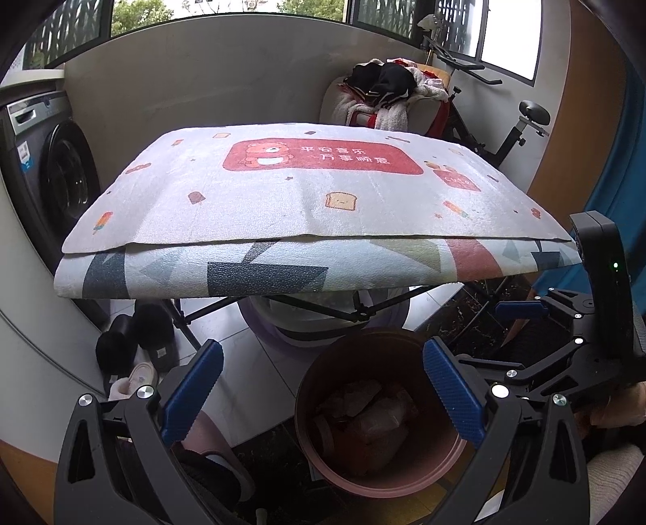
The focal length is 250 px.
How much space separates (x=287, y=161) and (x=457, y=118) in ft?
4.639

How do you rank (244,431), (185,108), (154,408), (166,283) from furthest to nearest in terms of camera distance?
(185,108)
(244,431)
(166,283)
(154,408)

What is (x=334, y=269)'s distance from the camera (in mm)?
243

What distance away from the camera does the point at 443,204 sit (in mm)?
346

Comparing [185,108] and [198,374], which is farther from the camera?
[185,108]

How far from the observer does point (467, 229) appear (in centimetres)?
30.6

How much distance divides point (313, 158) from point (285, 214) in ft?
0.615

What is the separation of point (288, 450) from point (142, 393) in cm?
58.8

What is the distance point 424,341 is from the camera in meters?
0.362

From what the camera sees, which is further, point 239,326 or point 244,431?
point 239,326

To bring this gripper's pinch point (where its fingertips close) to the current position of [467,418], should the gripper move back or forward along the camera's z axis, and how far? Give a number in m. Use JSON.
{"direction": "back", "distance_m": 0.065}

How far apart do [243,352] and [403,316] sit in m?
0.459

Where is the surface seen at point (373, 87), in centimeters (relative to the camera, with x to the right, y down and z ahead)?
(25.0, -86.1, 93.8)

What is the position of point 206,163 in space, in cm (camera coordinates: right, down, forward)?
(-20.9, -19.2, 39.2)

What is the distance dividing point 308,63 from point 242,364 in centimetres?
145.2

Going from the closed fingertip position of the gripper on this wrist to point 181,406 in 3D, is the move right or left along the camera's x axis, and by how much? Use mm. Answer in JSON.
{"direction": "left", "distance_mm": 50}

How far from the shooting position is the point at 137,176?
0.355 meters

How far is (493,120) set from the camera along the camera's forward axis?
1.151m

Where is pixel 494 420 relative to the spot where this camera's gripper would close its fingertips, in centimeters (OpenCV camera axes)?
(5.3, 1.1, -8.0)

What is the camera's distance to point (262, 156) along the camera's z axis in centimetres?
41.9

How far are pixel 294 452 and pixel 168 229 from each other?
0.562m

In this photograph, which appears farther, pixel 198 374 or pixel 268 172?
pixel 268 172

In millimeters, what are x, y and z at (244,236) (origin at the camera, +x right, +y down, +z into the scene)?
(-83, -35, 258)

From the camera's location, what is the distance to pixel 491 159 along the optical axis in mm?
1102

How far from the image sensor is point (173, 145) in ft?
1.526

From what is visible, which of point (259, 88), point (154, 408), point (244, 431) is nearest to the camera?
point (154, 408)

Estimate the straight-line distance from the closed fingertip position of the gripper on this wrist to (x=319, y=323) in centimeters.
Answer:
39.1
